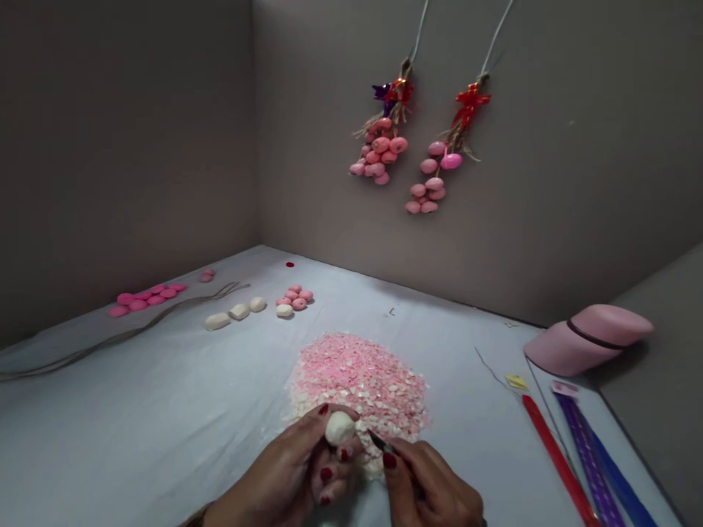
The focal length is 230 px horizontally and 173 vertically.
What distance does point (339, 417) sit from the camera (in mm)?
211

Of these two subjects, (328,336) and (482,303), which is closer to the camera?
(328,336)

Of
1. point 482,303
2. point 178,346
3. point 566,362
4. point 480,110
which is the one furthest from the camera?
point 482,303

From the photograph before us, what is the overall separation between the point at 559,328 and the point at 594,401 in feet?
0.47

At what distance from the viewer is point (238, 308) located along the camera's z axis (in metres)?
0.39

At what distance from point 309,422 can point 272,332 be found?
19.8 cm

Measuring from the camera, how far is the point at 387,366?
34.1 centimetres

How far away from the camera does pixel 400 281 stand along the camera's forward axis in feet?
1.96

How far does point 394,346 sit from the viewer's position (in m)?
0.40

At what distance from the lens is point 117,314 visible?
1.130 ft

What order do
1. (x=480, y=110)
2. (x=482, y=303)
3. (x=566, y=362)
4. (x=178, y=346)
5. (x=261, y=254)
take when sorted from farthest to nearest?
1. (x=261, y=254)
2. (x=482, y=303)
3. (x=566, y=362)
4. (x=480, y=110)
5. (x=178, y=346)

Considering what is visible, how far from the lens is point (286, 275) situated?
1.780 ft

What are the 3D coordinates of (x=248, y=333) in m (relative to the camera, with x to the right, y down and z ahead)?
(-0.172, 0.154, 0.364)

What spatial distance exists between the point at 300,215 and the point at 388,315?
0.41 metres

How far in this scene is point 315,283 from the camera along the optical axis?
53.1 cm

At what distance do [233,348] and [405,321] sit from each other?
1.050 ft

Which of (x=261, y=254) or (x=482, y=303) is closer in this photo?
(x=482, y=303)

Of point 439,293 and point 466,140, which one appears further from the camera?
point 439,293

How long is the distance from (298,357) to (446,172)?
49.7 cm

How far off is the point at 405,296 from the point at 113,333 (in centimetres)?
54.6

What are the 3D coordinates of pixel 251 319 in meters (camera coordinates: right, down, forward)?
(-0.180, 0.134, 0.393)

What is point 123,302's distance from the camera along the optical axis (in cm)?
36.5

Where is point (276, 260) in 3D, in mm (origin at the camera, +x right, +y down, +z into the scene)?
(-204, -9, 599)
